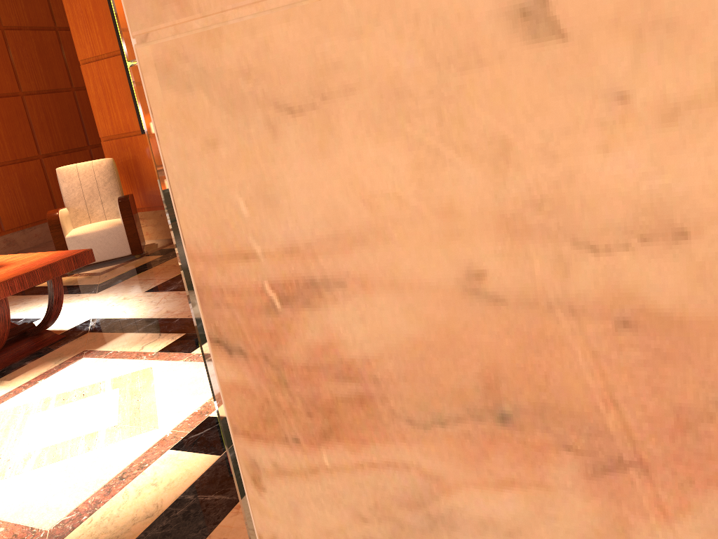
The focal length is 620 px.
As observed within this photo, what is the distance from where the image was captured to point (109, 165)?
6153 mm

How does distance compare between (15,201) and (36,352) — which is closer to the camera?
(36,352)

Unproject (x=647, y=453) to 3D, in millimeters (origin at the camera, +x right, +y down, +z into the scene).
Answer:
(107, 77, 230)

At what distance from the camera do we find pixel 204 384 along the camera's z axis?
2844mm

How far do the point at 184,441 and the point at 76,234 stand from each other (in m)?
3.99

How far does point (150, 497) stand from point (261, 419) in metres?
2.00

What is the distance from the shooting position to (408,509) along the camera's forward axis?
285mm

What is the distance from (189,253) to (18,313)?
5.11 meters

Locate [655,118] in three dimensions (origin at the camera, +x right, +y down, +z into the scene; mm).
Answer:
(94, -40, 197)

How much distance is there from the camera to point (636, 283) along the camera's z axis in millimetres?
214

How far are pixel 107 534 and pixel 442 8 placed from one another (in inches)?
82.7

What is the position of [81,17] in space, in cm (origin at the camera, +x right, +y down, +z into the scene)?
(-280, -229, 627)

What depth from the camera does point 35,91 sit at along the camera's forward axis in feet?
26.3

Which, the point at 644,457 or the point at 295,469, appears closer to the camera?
the point at 644,457

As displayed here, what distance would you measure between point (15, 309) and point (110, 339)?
1.65 meters

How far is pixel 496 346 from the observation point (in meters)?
0.24

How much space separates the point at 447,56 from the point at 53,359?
3842 millimetres

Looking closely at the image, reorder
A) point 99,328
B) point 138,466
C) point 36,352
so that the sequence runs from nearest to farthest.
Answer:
point 138,466
point 36,352
point 99,328

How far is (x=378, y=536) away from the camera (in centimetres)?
30

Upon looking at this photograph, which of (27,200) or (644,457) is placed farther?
(27,200)

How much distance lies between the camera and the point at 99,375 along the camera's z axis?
3182mm

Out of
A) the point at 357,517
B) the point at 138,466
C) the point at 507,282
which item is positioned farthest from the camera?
the point at 138,466

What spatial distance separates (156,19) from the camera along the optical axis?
264mm
